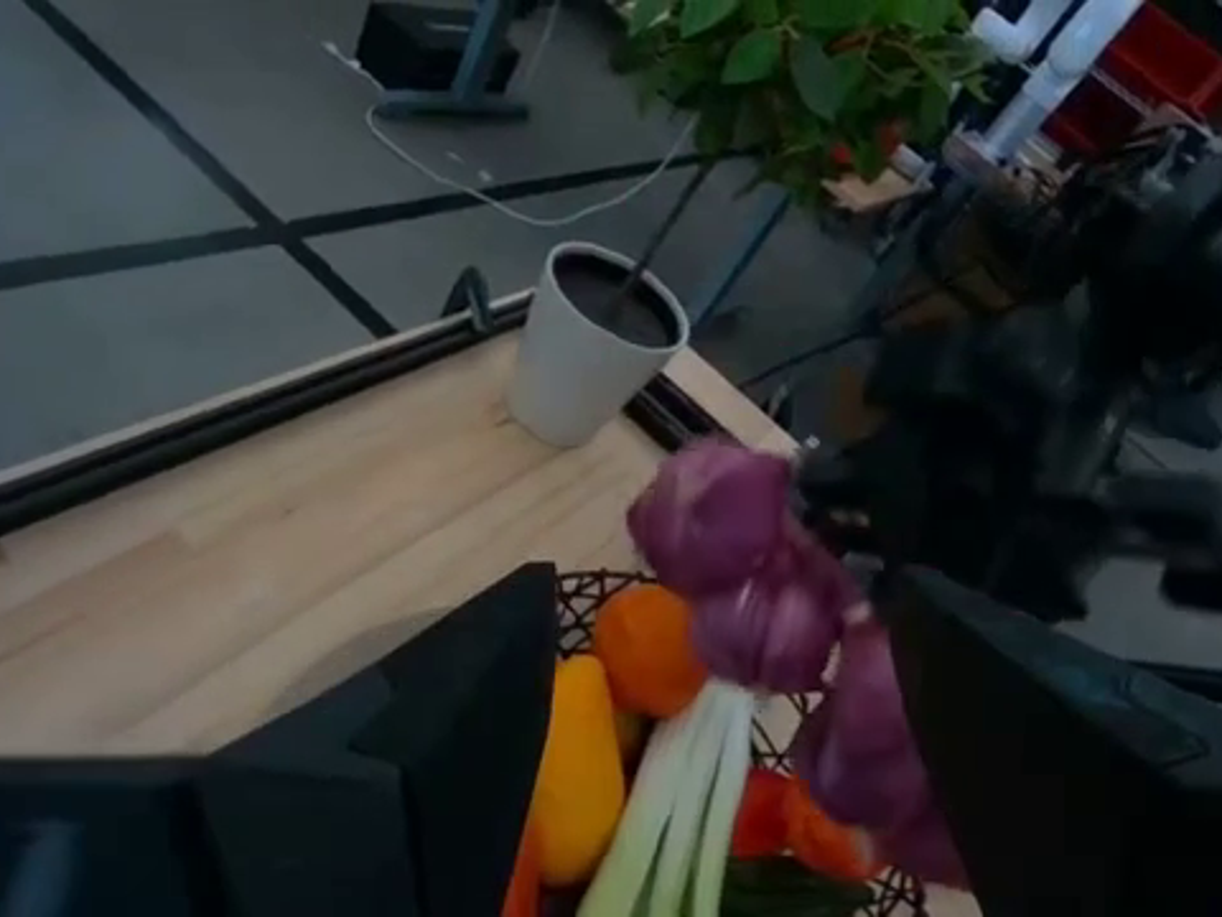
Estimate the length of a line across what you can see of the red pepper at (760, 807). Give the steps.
True span ≈ 4.7 cm
Edge pixels: (757, 853), (764, 769)
Span in pixels = √((764 - 757)² + (853 - 769)²) = 84 px
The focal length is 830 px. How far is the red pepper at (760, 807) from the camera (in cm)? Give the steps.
Depth = focal length × true span / span in pixels = 830 × 4.7 / 84 = 46.4 cm
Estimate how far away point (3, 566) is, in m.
0.435
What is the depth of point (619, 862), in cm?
39.5
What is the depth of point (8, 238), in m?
1.635
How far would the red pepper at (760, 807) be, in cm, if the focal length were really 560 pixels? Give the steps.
Depth = focal length × true span / span in pixels = 560 × 4.7 / 84 = 31.3 cm
